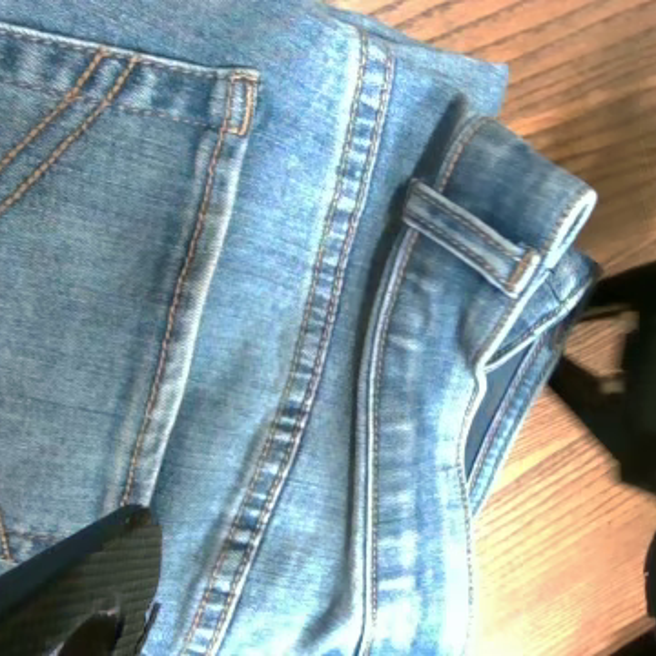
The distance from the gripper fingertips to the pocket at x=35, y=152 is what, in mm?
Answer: About 120mm.
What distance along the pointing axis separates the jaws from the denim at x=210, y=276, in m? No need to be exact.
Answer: About 0.08m.
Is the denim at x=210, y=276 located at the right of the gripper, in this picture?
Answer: No.
